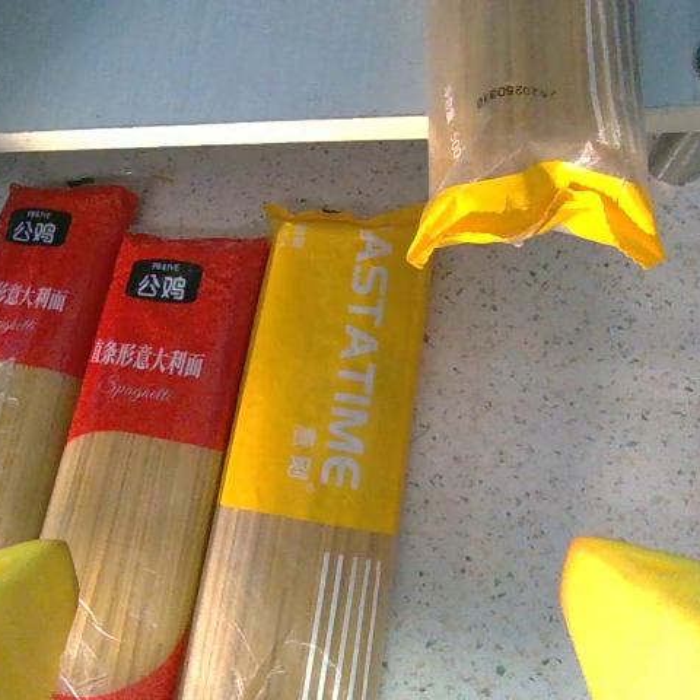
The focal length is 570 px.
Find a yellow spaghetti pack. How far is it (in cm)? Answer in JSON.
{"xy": [295, 594], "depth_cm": 22.5}
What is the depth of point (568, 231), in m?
0.201
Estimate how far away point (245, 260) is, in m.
0.272
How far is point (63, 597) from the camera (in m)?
0.089
